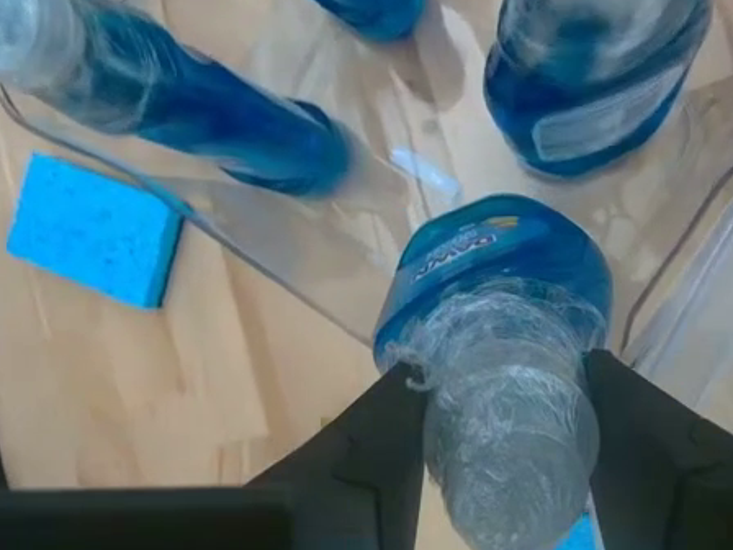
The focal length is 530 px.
teleop here, will the blue sponge near (94, 228) fit between the pads at 11cm open? (Y/N) Y
Please tell me the depth of the blue sponge near (94, 228) as seen from the camera. about 30.1cm
